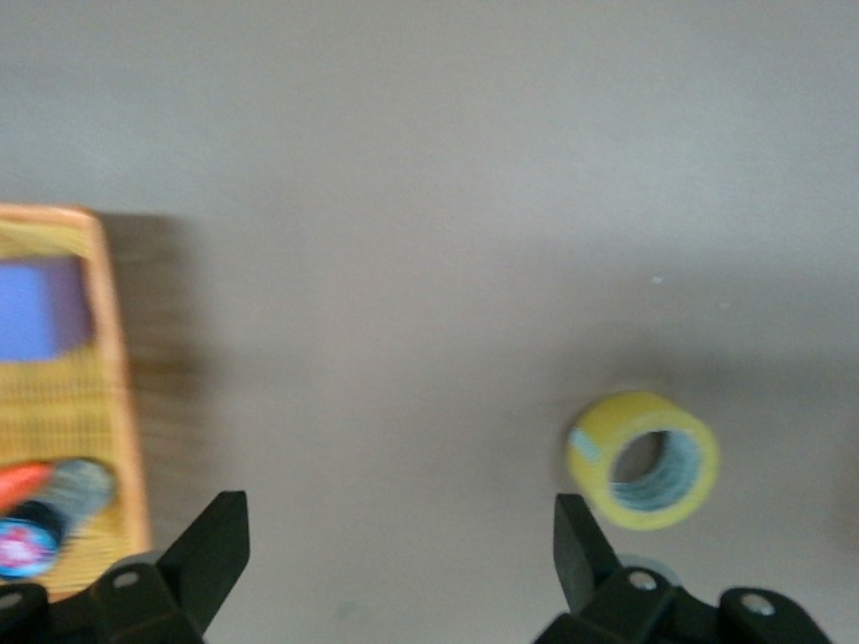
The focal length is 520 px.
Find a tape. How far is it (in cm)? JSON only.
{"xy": [673, 490], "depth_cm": 43.7}
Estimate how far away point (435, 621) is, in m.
0.487
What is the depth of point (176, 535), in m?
0.436
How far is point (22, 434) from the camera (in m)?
0.395
